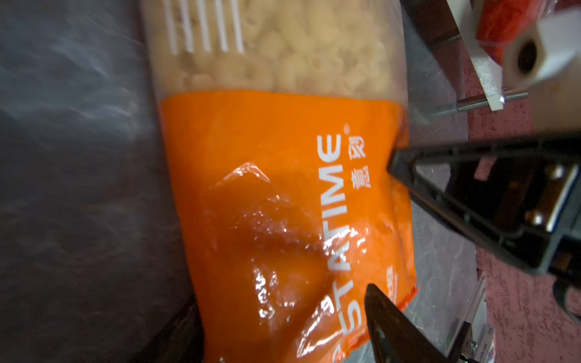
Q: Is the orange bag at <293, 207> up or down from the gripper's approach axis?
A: You'd move up.
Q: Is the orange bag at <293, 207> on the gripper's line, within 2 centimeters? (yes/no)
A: No.
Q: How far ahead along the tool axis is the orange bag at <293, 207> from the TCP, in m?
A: It's 0.01 meters.
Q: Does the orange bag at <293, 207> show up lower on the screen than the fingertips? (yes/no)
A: No.
